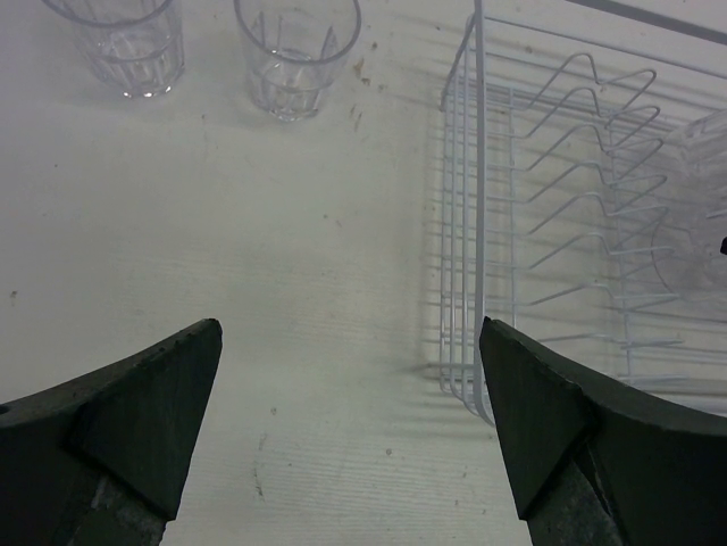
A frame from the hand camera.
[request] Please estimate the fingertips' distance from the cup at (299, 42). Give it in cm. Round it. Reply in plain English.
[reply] 33 centimeters from the fingertips.
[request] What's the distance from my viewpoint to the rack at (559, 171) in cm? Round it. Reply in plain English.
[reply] The rack sits about 42 centimeters away.
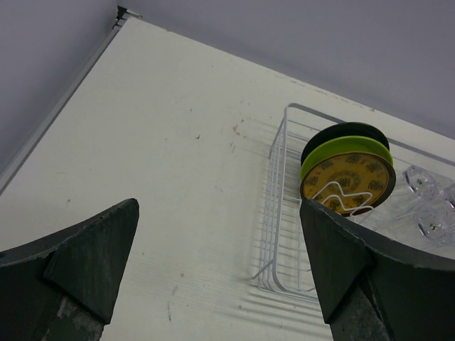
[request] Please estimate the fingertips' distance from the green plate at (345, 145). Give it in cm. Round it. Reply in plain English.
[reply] 34 centimeters from the fingertips.
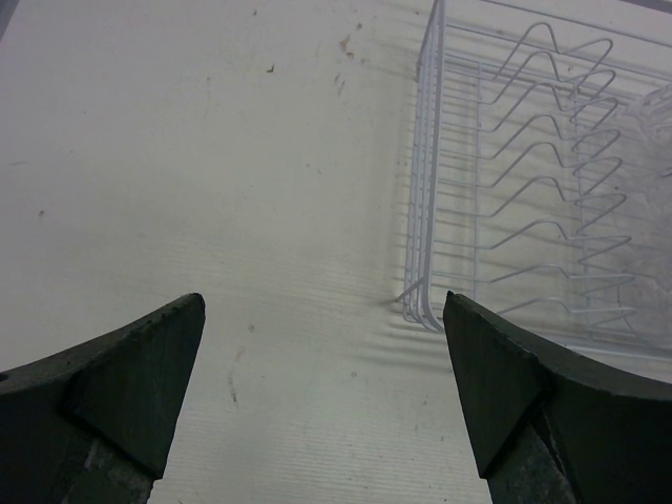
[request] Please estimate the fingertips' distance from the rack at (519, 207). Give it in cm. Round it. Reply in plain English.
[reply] 32 centimeters from the fingertips.
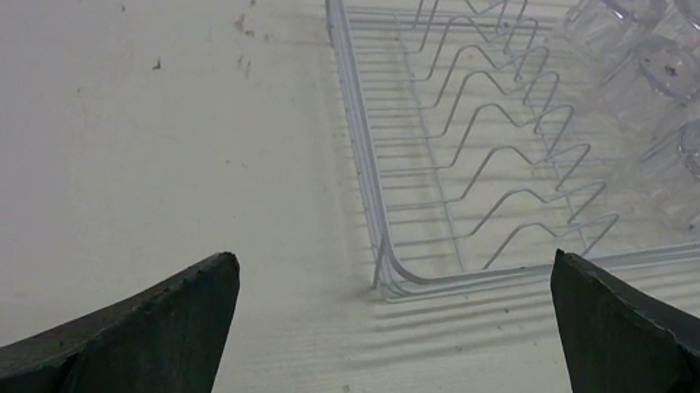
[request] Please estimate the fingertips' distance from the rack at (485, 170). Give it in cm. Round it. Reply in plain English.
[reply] 33 centimeters from the fingertips.
